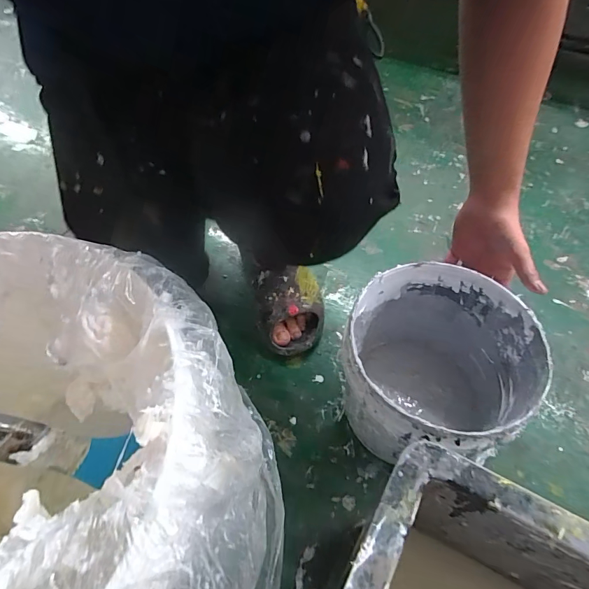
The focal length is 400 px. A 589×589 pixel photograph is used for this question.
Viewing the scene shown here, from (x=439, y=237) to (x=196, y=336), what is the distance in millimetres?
675

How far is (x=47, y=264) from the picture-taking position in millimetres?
283

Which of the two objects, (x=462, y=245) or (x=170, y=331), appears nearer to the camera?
(x=170, y=331)

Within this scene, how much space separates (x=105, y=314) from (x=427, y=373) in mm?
483

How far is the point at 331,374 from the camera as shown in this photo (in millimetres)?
635

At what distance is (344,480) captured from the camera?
0.545 m

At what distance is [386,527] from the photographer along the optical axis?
0.226 meters

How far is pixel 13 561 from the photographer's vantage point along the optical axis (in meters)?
0.194

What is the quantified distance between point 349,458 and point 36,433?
0.403m

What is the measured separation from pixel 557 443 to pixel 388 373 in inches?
10.07

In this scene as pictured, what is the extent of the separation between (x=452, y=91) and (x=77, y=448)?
1.212 m

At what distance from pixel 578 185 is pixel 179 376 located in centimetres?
100.8

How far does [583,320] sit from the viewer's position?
692 mm

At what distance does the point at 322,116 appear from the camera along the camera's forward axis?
24.5 cm

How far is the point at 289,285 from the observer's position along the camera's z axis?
0.654m

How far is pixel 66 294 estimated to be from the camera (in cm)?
27.4

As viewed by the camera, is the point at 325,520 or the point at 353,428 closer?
the point at 325,520

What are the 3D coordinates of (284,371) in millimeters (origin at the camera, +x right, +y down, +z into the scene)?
(-16, 122, 629)

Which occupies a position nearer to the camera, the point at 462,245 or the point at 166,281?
the point at 166,281

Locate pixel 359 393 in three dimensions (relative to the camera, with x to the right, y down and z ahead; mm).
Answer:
(72, 110, 438)

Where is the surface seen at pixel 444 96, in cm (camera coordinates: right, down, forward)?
(41.8, -55.3, 110.2)

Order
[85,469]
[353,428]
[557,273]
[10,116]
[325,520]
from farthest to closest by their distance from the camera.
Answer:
[10,116] → [557,273] → [353,428] → [325,520] → [85,469]

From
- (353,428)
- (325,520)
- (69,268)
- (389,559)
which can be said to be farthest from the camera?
(353,428)
